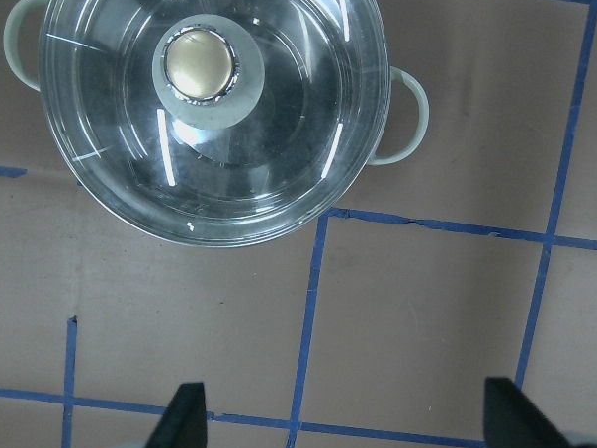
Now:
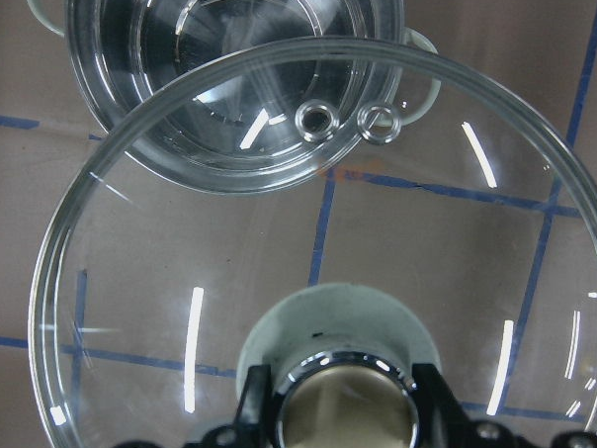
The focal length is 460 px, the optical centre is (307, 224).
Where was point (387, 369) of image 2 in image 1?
moved
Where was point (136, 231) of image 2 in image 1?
[127, 277]
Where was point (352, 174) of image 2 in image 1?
[345, 212]
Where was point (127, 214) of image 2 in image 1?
[118, 259]
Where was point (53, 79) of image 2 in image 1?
[40, 127]
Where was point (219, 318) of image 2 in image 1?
[214, 363]
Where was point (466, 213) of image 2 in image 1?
[461, 247]
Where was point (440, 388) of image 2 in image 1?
on the gripper
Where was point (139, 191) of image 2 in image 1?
[129, 236]
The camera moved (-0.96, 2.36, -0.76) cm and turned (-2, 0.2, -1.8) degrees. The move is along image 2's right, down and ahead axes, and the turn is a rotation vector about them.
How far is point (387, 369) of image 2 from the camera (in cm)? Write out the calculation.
Same point in image 1: it moved, so can't triangulate
Depth by eye: about 13.1 cm
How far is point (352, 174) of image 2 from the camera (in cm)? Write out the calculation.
Same point in image 1: (345, 212)
Lens distortion: small
Without the rotation = (345, 212) rotated by (2, -0.2, 1.8) degrees = (344, 197)
Shift in y = 197 - 174 = 23 px
Pixels from centre = 197 - 224 = -27 px
Depth = (focal length * move down - pixels from centre * move ahead) / shift = (460 * 2.36 - (-27) * (-0.76)) / 23 = (1085.6 - 20.52) / 23 = 1065.08 / 23 = 46.3 cm
